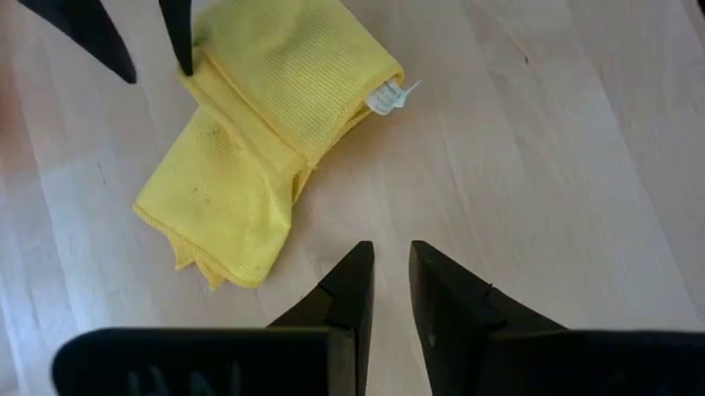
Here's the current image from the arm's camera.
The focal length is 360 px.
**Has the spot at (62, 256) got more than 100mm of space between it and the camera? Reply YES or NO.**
YES

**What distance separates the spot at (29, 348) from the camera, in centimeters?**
32.5cm

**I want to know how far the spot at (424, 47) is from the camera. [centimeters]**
21.0cm

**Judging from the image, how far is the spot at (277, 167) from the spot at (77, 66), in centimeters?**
24.5cm

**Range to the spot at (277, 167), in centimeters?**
19.6cm

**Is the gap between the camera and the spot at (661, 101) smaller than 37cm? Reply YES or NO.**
YES

